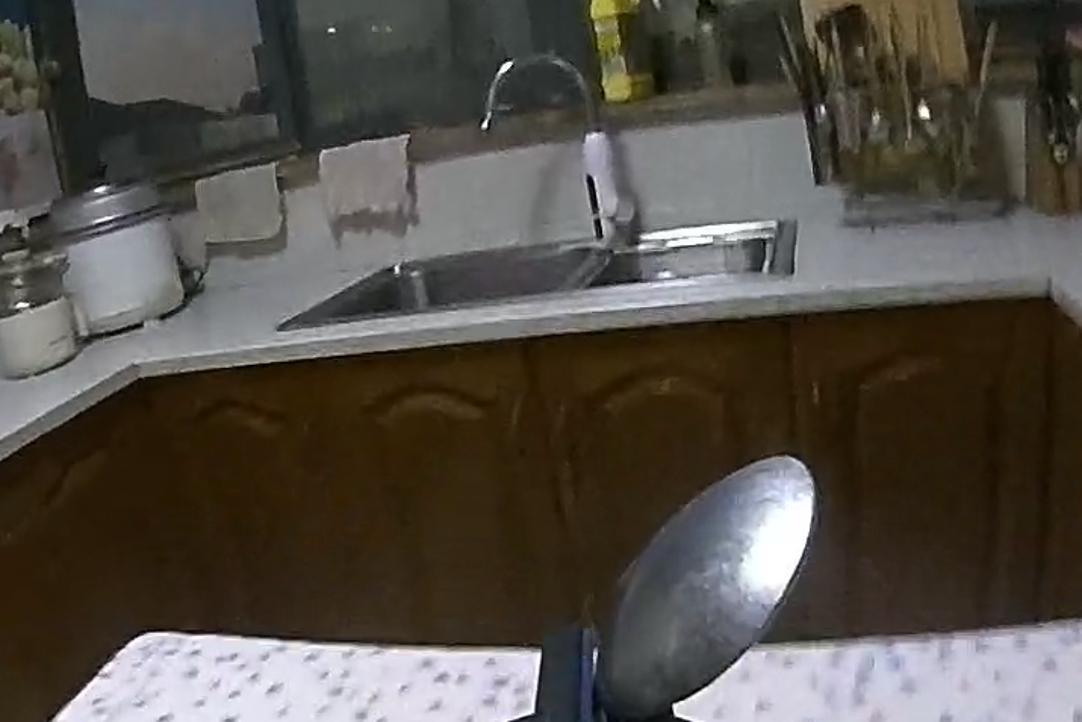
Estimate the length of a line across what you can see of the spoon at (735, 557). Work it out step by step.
Physical size ≈ 3.5 cm
Edges: (600, 693), (811, 482)
Size in pixels = √((811 - 600)² + (693 - 482)²) = 298 px
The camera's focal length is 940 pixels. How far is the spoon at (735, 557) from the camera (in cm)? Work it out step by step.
Distance = focal length × physical size / size in pixels = 940 × 3.5 / 298 = 11.0 cm
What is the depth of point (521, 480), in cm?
137.6
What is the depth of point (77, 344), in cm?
165.0
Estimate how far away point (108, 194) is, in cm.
166.0
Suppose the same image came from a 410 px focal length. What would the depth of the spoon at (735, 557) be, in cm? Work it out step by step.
Distance = focal length × physical size / size in pixels = 410 × 3.5 / 298 = 4.8 cm
